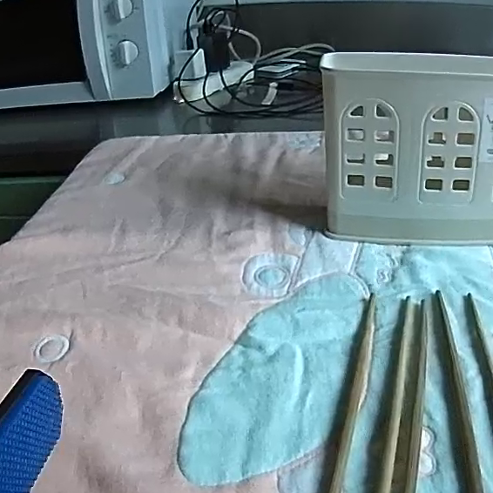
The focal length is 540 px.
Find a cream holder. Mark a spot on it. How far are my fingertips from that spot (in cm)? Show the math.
Where the fingertips would meet: at (278, 363), depth: about 13.1 cm
Cream holder: at (439, 148), depth: about 39.3 cm
Ahead = object depth - fingertip depth = 39.3 - 13.1 = 26.2 cm
Right of the fingertips: about 12.2 cm
Down from the fingertips: about -9.1 cm
Straight-line distance = sqrt(ahead^2 + right^2 + down^2) = sqrt(26.2^2 + 12.2^2 + (-9.1)^2) = 30.3 cm
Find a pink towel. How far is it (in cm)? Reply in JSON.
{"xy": [143, 287], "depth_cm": 39.6}
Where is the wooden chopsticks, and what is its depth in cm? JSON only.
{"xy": [412, 462], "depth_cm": 24.9}
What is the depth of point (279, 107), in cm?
81.2
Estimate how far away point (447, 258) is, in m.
0.410
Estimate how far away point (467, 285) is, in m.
0.378
